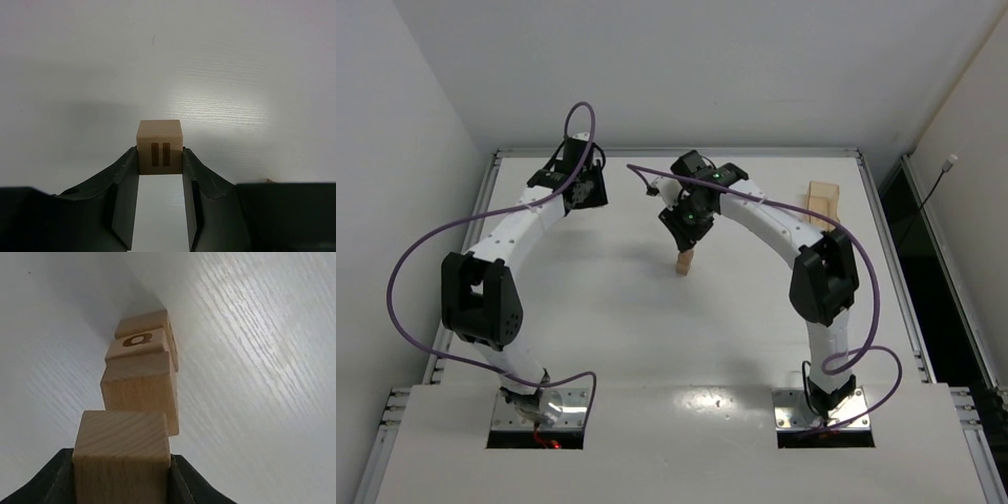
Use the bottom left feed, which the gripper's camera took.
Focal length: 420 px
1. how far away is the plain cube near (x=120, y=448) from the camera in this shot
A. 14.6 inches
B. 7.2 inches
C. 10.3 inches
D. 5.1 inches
D.
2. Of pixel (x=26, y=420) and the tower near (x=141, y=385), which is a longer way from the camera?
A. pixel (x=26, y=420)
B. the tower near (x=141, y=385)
A.
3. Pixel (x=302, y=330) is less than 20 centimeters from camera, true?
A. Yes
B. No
B.
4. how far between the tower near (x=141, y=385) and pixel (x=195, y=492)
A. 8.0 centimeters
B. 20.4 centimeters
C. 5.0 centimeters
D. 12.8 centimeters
A.
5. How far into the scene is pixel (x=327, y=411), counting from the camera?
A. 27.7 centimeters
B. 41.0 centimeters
A.
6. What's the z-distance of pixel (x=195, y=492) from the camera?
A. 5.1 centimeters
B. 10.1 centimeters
B.
